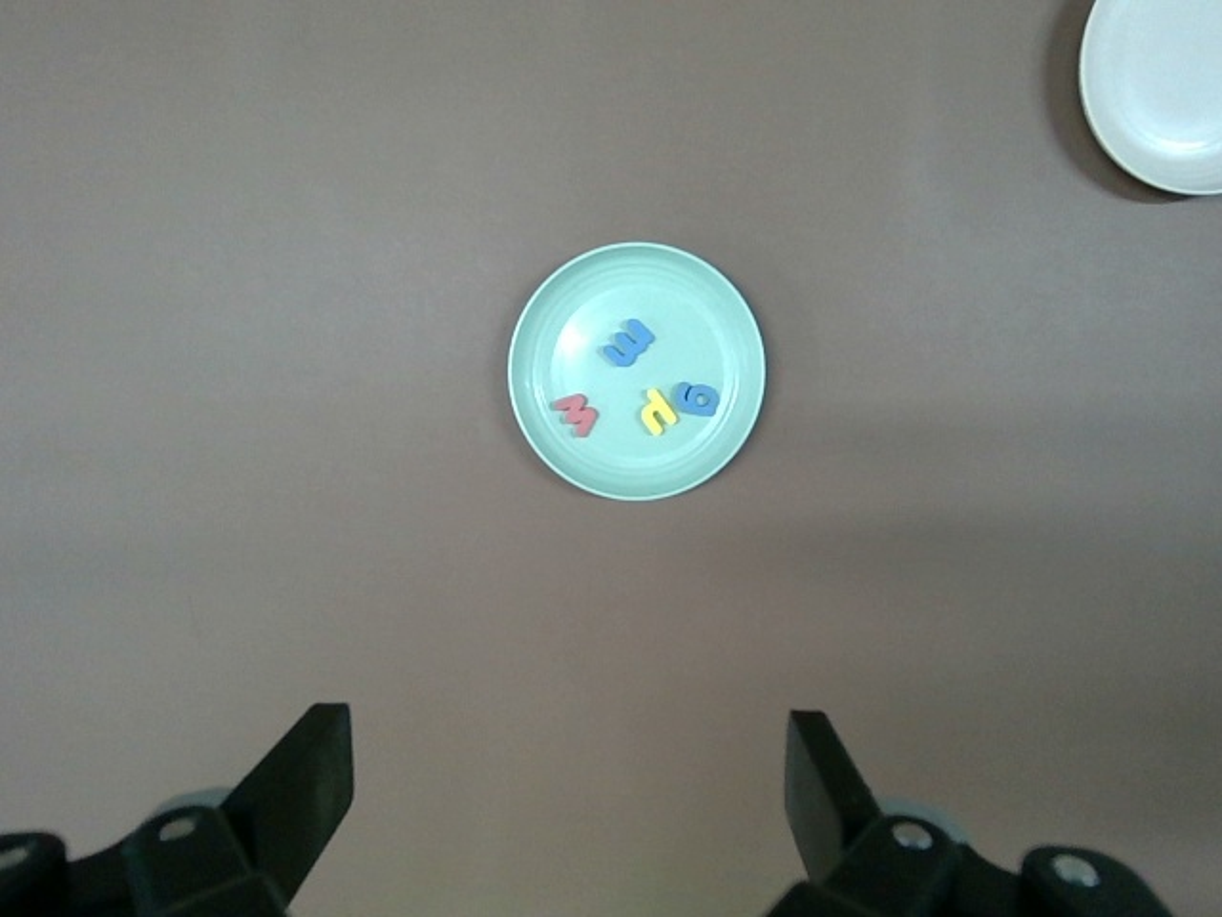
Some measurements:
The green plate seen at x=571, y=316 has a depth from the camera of 589 millimeters.
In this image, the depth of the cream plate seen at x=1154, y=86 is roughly 551 millimeters.
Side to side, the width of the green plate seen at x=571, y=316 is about 199 millimeters.
